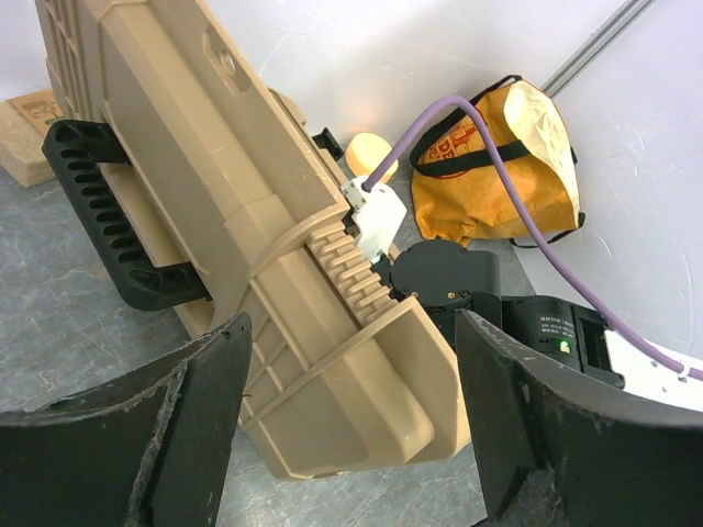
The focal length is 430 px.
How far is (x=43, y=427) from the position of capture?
0.050 metres

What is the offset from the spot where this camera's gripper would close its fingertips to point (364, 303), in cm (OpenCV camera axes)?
(0.5, -0.2, 4.5)

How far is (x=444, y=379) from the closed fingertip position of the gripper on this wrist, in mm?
64

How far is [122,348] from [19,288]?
0.434 ft

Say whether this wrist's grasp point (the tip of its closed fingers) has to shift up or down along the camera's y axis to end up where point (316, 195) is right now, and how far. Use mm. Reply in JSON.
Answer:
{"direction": "up", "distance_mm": 52}

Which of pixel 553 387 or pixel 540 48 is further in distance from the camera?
pixel 540 48

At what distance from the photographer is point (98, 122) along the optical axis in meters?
0.315

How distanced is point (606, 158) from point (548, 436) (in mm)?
958

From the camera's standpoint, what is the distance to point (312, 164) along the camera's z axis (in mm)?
205

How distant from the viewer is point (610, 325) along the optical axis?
0.319 meters

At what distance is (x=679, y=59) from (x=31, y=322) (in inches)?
42.40

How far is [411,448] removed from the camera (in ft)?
0.622

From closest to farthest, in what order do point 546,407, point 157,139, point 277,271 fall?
point 546,407
point 277,271
point 157,139

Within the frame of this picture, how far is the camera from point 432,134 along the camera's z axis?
893mm

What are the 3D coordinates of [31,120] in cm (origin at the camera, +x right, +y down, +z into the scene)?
(-41.6, -18.4, 54.2)

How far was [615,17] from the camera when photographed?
83.5 centimetres

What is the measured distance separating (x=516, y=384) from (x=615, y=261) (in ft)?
2.987

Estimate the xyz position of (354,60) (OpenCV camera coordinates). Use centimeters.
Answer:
(-0.7, -35.6, 74.8)

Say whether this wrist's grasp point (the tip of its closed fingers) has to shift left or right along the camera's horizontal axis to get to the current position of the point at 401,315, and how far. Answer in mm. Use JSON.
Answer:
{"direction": "right", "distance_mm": 21}

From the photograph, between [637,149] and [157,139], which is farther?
[637,149]

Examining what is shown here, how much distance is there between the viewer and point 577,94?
3.015ft

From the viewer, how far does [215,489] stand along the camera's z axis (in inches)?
4.35

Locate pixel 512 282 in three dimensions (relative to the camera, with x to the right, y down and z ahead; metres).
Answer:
(0.342, 0.040, 0.953)

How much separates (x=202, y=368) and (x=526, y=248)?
101.2 centimetres

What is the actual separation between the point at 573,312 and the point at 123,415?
1.036 feet

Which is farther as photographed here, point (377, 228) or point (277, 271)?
point (377, 228)

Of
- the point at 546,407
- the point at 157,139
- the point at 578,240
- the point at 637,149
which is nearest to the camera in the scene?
the point at 546,407
